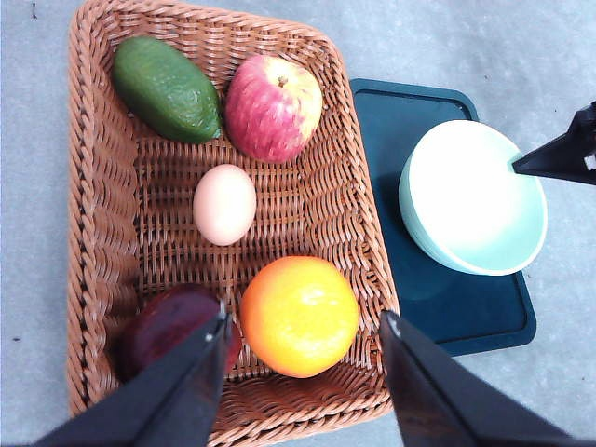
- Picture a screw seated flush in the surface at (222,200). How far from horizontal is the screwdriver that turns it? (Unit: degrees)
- 78°
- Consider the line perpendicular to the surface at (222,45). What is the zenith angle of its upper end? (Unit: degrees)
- 68°
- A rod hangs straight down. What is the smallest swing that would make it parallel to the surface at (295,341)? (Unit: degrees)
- 67°
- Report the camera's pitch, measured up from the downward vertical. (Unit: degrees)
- 27°
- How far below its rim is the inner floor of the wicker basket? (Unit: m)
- 0.056 metres
